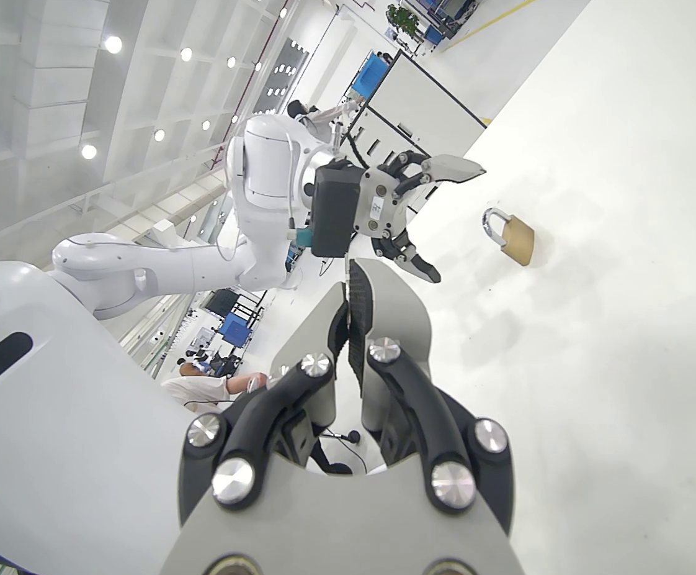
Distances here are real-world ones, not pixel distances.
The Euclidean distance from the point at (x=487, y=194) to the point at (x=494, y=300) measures 20 centimeters.
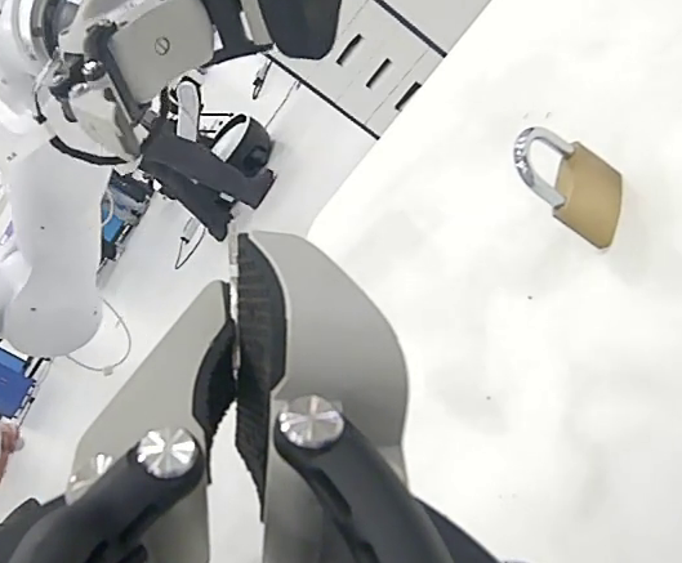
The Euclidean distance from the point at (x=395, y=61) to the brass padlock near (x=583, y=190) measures 226 centimeters.
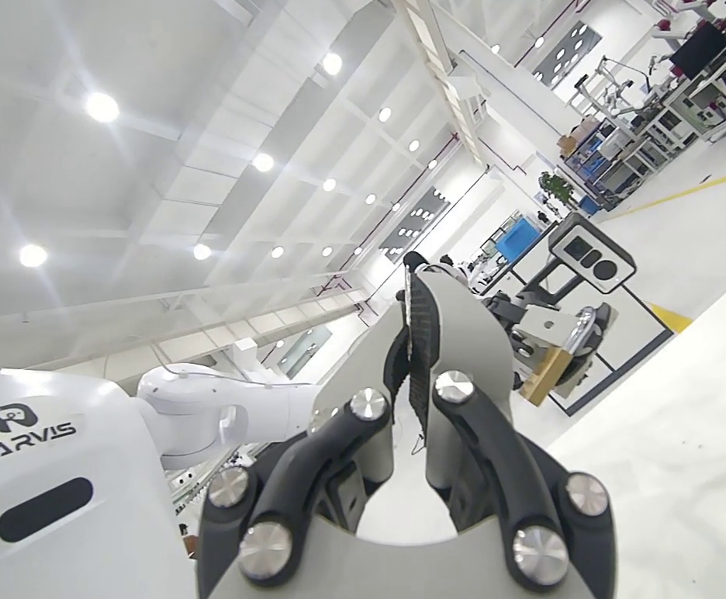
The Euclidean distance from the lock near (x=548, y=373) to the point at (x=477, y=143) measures 704 centimeters.
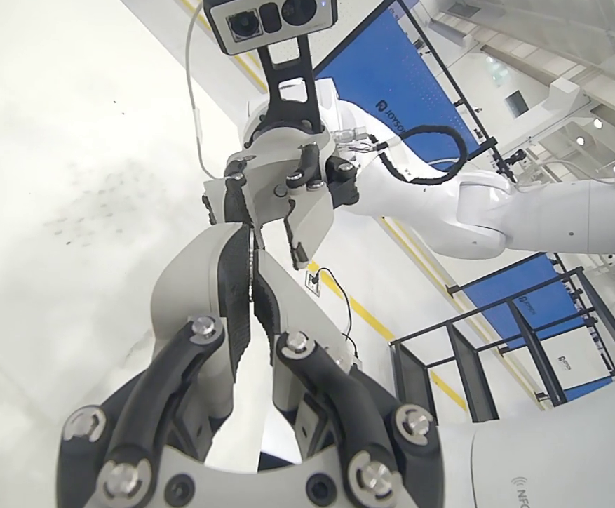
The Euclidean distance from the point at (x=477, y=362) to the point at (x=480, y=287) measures 283 centimeters.
